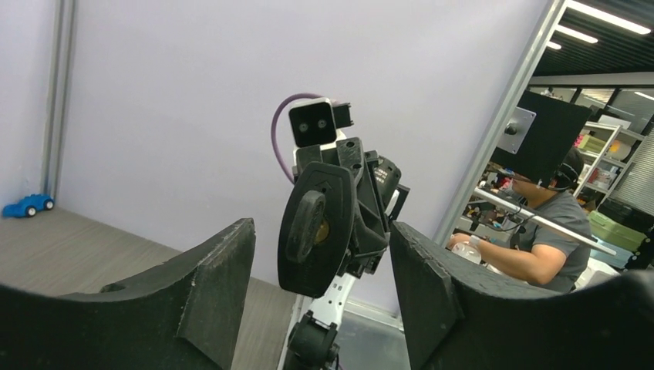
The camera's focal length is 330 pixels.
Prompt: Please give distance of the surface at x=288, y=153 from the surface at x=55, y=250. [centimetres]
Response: 56.4 centimetres

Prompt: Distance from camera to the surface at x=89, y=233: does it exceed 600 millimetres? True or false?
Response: true

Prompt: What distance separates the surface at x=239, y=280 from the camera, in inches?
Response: 4.9 inches

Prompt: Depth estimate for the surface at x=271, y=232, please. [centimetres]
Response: 88.0 centimetres

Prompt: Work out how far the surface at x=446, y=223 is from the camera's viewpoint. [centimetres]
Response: 81.5 centimetres

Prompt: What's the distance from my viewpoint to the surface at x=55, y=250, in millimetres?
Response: 732 millimetres

